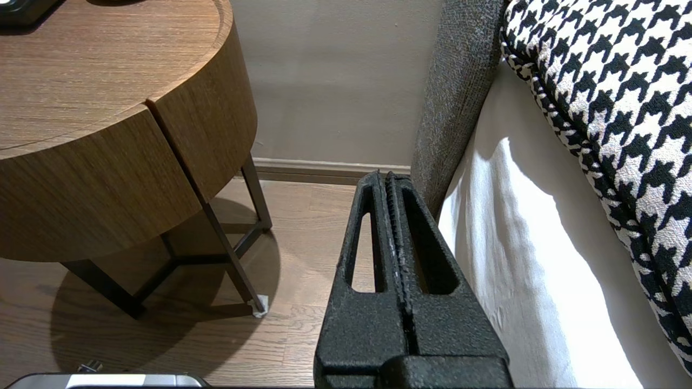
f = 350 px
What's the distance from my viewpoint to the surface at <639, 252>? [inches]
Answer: Depth: 6in.
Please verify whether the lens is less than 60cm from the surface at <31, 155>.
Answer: yes
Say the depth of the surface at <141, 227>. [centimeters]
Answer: Roughly 35cm.
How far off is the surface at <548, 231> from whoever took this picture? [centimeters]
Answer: Somewhere near 21cm.
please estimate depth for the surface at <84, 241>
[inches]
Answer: The depth is 13in.
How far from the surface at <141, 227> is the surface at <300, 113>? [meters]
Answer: It's about 0.44m.
